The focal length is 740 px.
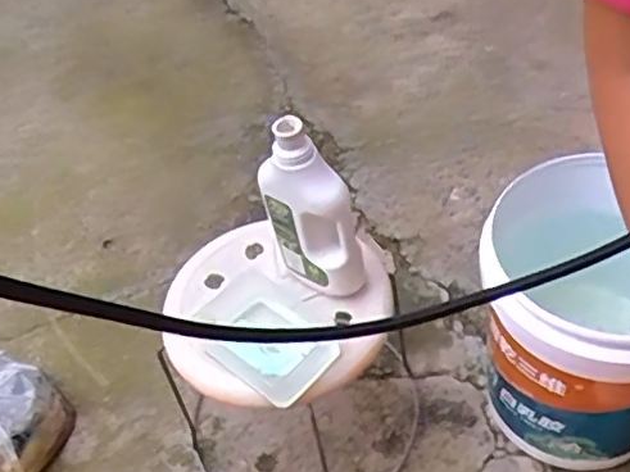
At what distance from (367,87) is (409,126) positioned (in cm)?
18.4

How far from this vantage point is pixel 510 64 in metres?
1.609

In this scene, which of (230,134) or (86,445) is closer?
(86,445)

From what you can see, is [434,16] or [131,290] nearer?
[131,290]

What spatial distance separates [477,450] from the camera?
1.056m

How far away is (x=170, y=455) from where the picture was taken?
1.119m

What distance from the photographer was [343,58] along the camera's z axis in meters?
1.769

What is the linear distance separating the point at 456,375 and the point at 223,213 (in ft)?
1.888

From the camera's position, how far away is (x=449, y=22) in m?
1.743

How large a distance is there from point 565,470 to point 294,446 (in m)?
0.397

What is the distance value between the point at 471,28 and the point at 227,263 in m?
1.023

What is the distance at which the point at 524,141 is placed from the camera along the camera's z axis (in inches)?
57.03

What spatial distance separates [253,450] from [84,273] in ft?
1.668

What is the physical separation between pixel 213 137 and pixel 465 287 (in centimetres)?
65.4

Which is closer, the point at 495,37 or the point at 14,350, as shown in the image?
the point at 14,350

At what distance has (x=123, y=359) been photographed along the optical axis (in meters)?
1.278

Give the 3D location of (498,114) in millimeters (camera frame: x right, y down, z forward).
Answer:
(382, -252, 1525)

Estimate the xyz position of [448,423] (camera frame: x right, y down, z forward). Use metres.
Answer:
(0.202, 0.283, 1.091)

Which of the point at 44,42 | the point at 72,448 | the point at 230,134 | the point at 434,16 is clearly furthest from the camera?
the point at 44,42

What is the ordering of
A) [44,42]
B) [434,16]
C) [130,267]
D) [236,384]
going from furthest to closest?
1. [44,42]
2. [434,16]
3. [130,267]
4. [236,384]

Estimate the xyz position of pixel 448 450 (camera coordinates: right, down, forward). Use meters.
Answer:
(0.197, 0.316, 1.063)

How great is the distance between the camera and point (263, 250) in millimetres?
968

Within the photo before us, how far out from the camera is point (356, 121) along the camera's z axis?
162.6 centimetres
